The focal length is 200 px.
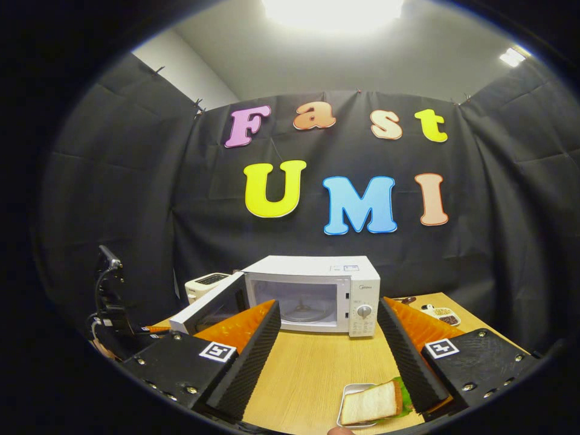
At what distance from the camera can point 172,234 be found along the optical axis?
1.036 m

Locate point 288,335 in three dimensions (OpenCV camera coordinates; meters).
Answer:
(-0.024, 0.410, 0.499)

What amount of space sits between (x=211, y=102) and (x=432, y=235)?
2.642 meters

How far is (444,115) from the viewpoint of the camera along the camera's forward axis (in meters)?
0.777

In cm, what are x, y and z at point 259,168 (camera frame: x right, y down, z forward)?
(-16.6, -28.6, 97.8)

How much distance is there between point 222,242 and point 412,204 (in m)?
0.989

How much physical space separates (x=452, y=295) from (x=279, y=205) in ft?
3.401

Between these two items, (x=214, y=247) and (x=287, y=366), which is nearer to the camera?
(x=287, y=366)

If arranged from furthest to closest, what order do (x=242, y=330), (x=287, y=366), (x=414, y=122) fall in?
(x=414, y=122) → (x=287, y=366) → (x=242, y=330)

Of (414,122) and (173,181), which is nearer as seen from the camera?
(414,122)

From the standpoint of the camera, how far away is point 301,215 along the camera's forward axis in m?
0.904

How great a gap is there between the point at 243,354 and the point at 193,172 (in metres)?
1.225

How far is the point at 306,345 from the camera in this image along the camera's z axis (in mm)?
435

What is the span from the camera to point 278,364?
0.352 m

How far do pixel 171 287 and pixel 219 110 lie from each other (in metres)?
1.335

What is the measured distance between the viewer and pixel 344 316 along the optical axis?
0.471 m

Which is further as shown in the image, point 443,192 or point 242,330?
point 443,192

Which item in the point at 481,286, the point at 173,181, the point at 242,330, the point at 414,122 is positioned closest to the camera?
the point at 242,330

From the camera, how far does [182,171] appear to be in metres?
1.097

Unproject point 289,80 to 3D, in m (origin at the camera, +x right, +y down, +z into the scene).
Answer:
(-0.128, -1.968, 1.891)

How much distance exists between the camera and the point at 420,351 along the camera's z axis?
0.056m

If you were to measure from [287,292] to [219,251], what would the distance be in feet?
1.794

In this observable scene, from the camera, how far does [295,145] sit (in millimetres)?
960
